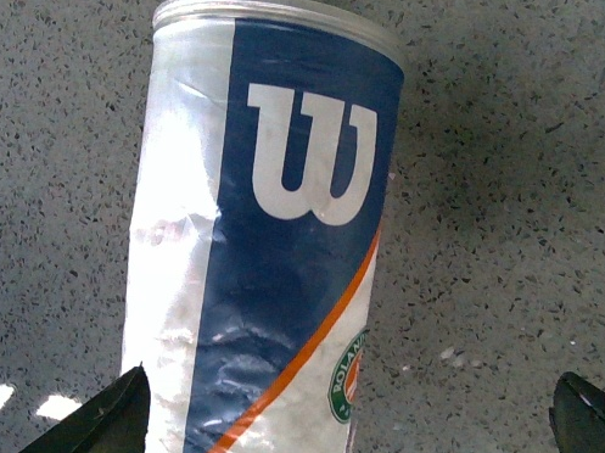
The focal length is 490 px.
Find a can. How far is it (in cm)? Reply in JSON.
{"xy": [273, 91], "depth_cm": 11.2}
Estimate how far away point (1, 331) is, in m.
0.226
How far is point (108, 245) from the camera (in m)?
0.208
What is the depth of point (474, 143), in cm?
17.0
